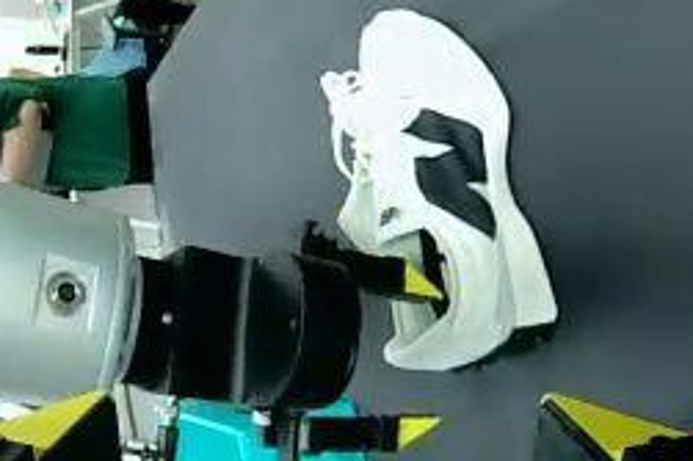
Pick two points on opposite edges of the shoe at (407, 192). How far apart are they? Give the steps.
Physical span ≈ 12.9 cm
Edges: (340, 209), (507, 169)
Span in the image = √((507 − 340)² + (209 − 169)²) = 172 px
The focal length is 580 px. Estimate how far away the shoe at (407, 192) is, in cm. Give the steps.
Distance from the camera = focal length × physical span / span in the image = 580 × 12.9 / 172 = 43.5 cm
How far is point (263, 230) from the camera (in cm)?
78.4
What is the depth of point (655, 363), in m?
0.32
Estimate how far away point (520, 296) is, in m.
0.39
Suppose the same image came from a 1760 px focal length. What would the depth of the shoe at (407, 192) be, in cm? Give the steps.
Distance from the camera = focal length × physical span / span in the image = 1760 × 12.9 / 172 = 132.0 cm
